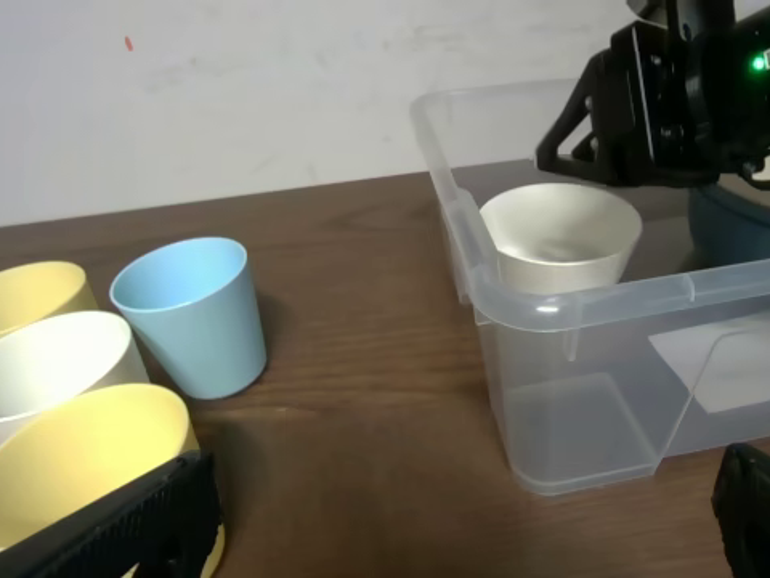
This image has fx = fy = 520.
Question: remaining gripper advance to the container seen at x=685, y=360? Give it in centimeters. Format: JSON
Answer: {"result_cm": 11.0}

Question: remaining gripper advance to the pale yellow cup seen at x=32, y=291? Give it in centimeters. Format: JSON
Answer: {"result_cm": 21.7}

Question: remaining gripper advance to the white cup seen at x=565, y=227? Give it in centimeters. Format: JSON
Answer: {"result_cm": 33.8}

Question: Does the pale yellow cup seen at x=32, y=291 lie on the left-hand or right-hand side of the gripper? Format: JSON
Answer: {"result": "left"}

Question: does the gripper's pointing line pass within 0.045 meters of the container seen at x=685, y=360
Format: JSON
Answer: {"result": false}

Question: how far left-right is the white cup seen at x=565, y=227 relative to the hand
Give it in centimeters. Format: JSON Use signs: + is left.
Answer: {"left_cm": -9.0}

